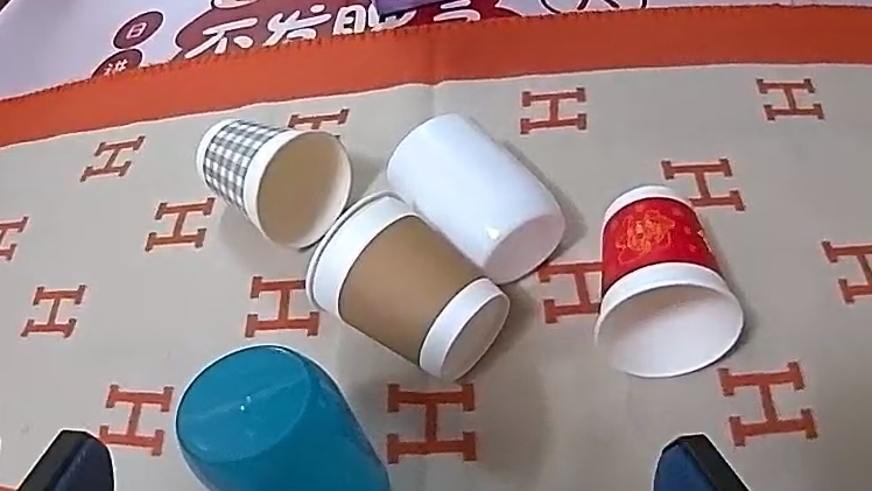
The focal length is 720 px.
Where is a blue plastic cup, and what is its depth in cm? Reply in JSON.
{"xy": [280, 451], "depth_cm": 26.4}
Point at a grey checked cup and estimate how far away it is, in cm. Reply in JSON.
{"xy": [272, 181], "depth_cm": 41.8}
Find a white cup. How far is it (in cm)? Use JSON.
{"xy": [477, 194], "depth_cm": 38.4}
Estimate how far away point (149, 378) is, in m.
0.42
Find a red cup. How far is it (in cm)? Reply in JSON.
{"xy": [660, 279], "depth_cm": 30.7}
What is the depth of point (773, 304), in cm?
35.9
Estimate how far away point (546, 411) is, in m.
0.35
